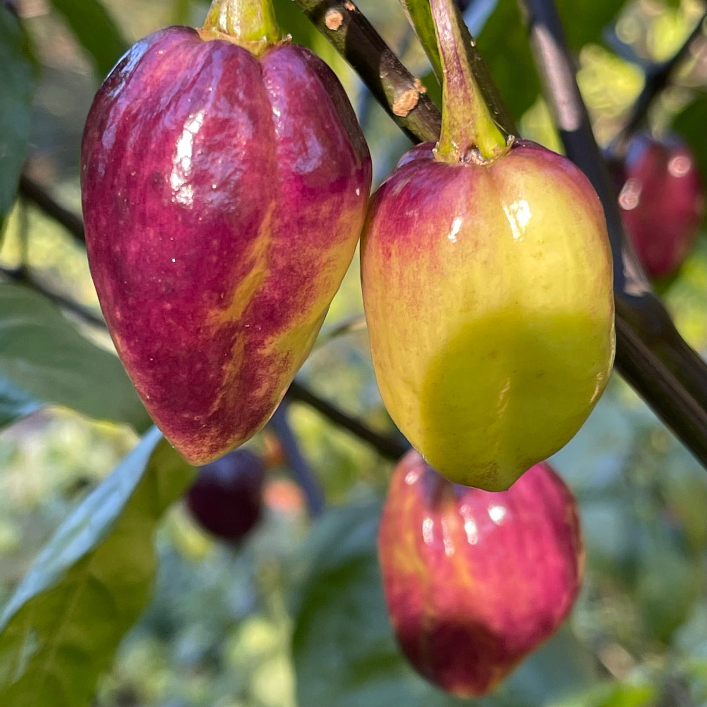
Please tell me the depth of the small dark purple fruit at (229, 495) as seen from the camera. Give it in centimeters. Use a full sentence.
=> In this image, the depth of the small dark purple fruit at (229, 495) is roughly 20.0cm.
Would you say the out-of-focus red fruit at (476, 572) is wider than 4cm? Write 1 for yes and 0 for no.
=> 0
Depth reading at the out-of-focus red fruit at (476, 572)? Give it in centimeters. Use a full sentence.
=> The distance between the camera and the out-of-focus red fruit at (476, 572) comes out to 11.4cm.
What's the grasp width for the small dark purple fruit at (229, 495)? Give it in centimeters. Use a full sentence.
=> In reality, the small dark purple fruit at (229, 495) is 1.5cm wide.
